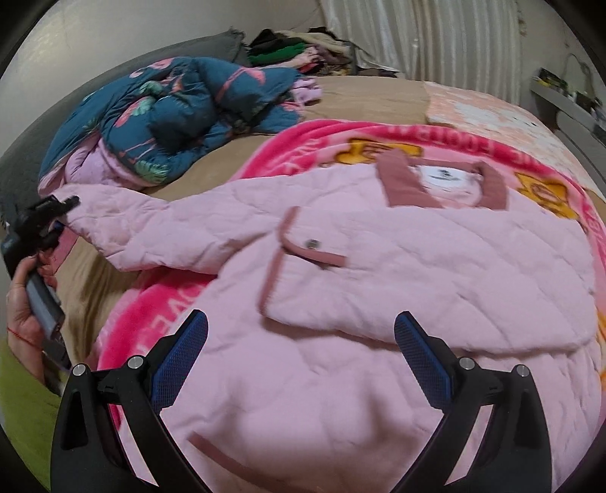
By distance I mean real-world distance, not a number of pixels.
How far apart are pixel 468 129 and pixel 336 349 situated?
72.0 cm

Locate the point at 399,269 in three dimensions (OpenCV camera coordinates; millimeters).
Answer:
(90, 19, 199)

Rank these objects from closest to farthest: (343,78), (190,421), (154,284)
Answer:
(190,421)
(154,284)
(343,78)

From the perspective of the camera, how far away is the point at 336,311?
7.36 inches

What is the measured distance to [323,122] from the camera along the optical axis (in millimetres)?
545

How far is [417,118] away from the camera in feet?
1.921

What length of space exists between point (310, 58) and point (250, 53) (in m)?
0.548

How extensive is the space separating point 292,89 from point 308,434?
0.958 m

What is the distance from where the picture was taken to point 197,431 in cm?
14.2

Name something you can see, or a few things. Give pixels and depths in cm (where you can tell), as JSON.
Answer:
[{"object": "wide bed", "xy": [363, 94], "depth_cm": 84.6}, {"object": "cluttered grey shelf", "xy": [568, 102]}, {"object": "plain cream wall", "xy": [113, 34]}]

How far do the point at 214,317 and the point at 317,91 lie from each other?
94.6 centimetres

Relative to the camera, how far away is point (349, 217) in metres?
0.264

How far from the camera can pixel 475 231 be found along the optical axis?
0.670 feet

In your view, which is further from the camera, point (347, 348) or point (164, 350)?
point (347, 348)

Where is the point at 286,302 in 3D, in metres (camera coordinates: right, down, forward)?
(-0.013, 0.046, 0.198)

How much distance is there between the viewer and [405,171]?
0.314 metres

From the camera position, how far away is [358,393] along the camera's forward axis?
0.157 meters

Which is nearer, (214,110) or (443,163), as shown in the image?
(443,163)
